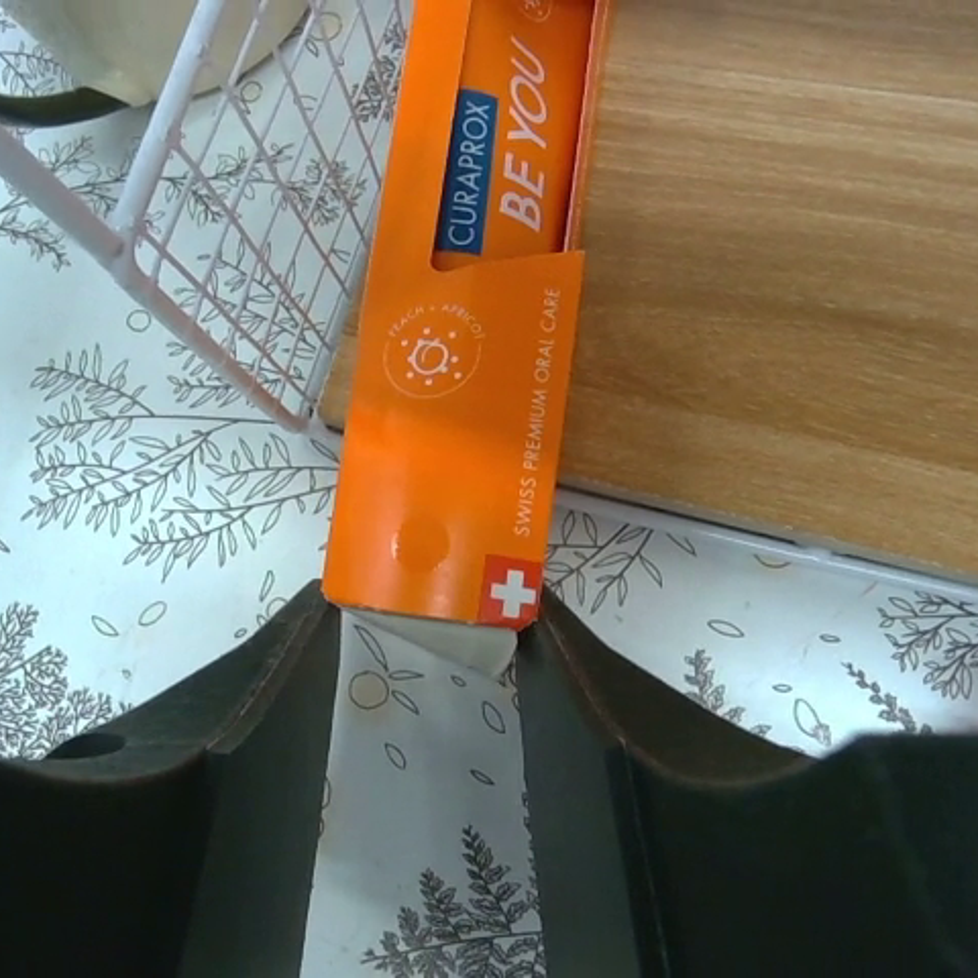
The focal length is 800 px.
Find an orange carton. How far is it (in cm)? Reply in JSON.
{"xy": [477, 274], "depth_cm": 12.1}
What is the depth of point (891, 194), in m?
0.158
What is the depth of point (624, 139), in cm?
17.0
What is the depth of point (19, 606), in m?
0.188
